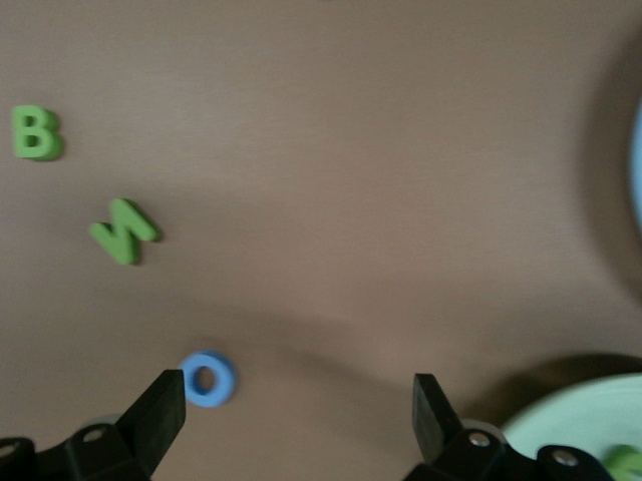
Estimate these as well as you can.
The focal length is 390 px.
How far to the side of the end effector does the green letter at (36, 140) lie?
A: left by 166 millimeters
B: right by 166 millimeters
A
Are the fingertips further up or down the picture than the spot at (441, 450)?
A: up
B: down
A
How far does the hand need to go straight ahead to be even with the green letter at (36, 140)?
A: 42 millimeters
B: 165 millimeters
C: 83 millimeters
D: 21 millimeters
C
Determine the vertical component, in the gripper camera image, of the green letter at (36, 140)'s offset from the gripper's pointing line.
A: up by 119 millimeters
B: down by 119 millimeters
A
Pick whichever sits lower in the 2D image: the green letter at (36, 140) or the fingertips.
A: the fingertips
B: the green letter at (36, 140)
A
